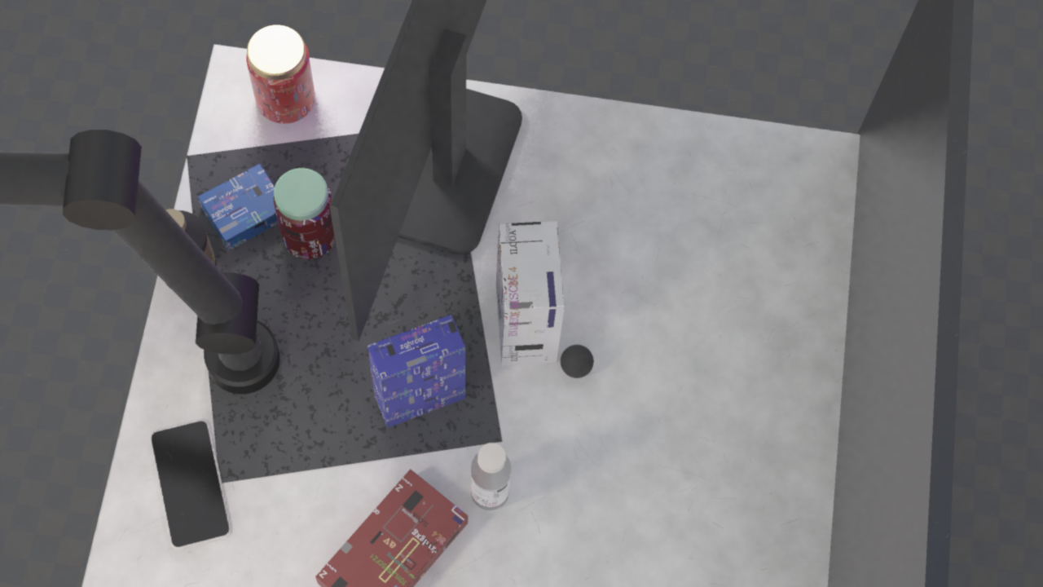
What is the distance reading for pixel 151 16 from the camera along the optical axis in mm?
2908

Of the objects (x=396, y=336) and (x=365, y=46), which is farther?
(x=365, y=46)

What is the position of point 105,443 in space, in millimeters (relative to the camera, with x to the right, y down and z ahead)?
(-642, 232, 2615)

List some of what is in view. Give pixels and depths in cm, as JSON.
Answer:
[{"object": "phone", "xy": [190, 485], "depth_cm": 193.7}, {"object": "jar", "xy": [304, 213], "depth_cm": 194.4}]

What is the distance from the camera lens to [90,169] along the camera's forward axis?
1.528 metres

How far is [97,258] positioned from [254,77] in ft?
2.664

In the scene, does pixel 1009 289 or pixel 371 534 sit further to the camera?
pixel 1009 289

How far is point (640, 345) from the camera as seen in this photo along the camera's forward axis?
202.9 cm

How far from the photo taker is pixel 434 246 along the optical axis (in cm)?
206.2

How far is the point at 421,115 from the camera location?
6.197ft

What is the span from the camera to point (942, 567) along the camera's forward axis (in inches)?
57.72

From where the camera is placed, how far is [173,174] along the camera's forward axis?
279.5cm

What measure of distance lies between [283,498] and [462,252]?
367mm

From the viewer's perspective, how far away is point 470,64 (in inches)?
113.85

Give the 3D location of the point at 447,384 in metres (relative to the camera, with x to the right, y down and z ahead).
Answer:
(-0.084, 0.103, 1.924)

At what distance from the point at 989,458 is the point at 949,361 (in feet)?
3.871

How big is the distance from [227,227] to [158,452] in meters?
0.285

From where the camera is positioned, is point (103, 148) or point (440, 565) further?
point (440, 565)
